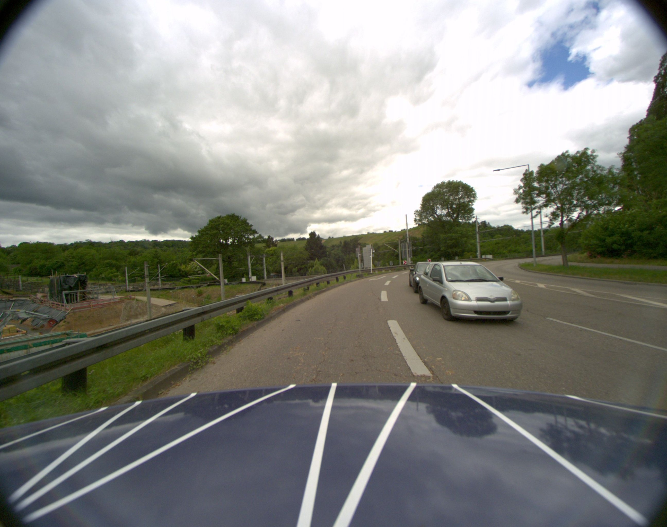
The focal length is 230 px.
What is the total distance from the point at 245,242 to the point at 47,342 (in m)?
52.1

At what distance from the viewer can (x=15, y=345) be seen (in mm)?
17478

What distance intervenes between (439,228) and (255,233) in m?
56.1

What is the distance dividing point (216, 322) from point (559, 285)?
17.2m

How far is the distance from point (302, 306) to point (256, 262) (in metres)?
73.9

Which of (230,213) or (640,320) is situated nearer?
(640,320)

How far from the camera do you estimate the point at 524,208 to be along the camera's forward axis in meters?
21.8

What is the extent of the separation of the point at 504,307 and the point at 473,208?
7467cm

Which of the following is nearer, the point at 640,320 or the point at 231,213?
the point at 640,320

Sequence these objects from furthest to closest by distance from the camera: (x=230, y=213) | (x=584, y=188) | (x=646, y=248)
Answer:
(x=230, y=213) > (x=646, y=248) > (x=584, y=188)

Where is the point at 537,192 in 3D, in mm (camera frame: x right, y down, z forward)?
(15988, -5770, 18494)

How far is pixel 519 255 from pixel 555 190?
2171 inches

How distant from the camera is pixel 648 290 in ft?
35.0

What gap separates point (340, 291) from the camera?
1374 cm

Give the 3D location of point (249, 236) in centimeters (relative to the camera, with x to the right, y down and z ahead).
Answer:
(-2473, -873, 6825)

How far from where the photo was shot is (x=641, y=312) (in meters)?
6.72

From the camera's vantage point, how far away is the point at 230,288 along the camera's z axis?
1910 inches

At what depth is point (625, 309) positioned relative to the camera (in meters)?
7.18

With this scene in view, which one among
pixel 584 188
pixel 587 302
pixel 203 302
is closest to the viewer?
pixel 587 302

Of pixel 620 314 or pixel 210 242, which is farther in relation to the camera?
pixel 210 242

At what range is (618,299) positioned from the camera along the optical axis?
8904 millimetres

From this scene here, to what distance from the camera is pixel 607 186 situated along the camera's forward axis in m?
16.9

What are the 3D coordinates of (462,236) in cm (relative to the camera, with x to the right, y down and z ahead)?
(3727, -849, 6825)
